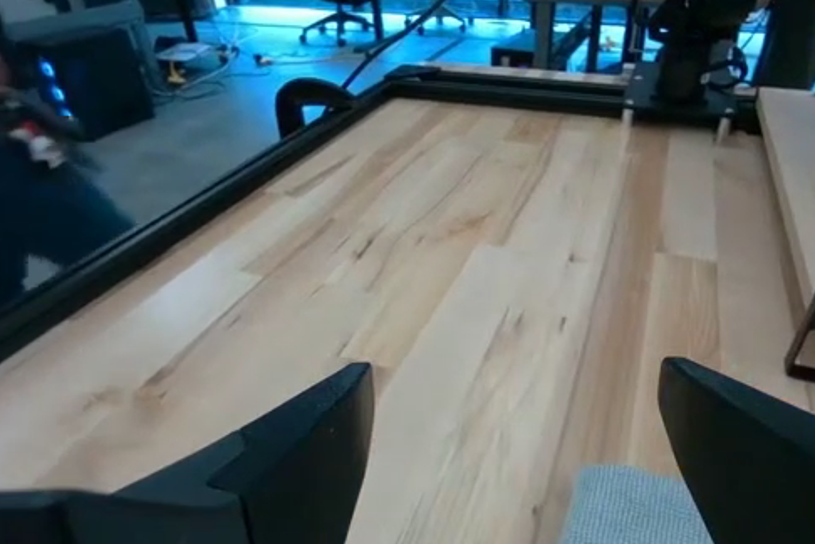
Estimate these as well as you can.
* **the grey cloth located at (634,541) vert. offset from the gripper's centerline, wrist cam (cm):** 10.4 down
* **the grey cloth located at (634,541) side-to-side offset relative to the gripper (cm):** 5.5 to the right
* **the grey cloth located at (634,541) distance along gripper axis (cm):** 6.3
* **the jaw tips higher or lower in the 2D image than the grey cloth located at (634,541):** higher
